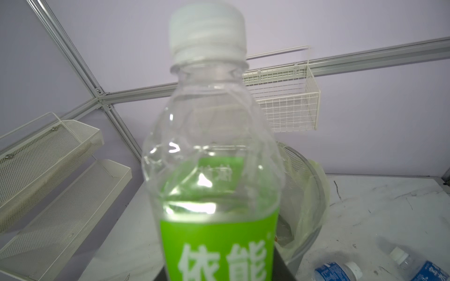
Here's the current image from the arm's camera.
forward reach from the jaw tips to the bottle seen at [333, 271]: 12.1 cm
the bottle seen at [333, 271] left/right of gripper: Right
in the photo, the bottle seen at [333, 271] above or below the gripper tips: Below
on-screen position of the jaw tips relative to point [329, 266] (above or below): Above
